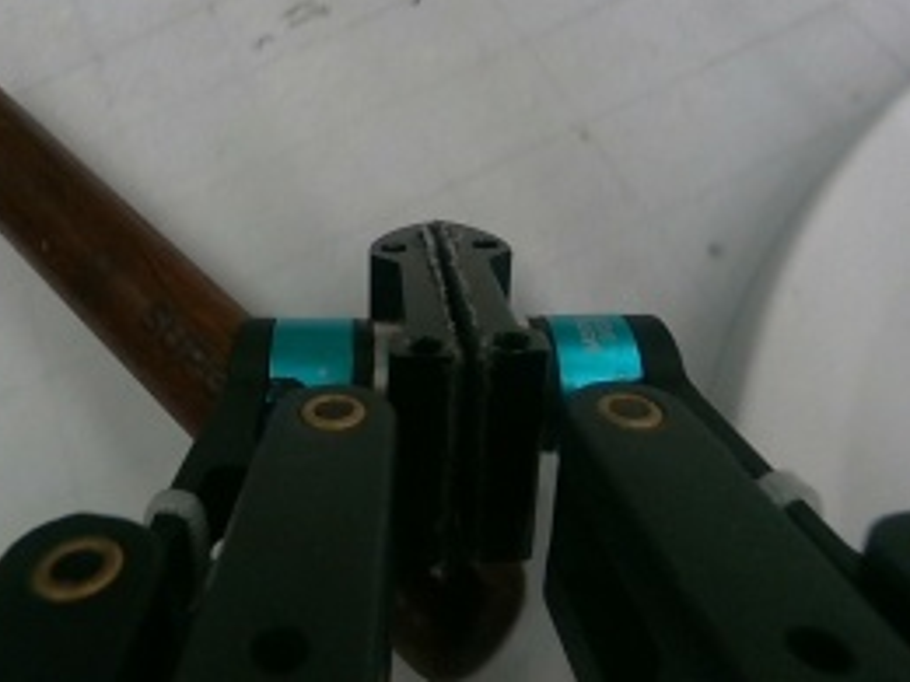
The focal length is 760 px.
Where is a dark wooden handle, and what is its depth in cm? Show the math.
Location: (134, 288)
Edge pixels: (39, 271), (116, 194)
Span in the image = √((116 - 39)² + (271 - 194)²) = 109 px
True span ≈ 1.7 cm
Distance = focal length × true span / span in the image = 760 × 1.7 / 109 = 11.9 cm
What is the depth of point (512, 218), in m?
0.119
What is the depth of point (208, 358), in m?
0.099
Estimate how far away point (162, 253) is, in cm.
11.7
